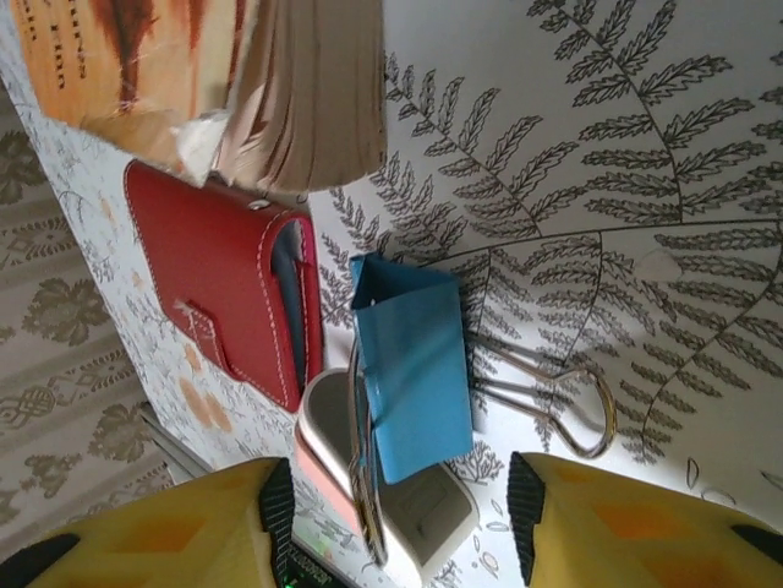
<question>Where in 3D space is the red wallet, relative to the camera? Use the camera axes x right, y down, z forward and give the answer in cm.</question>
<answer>(-6.1, -1.9, 15.8)</answer>
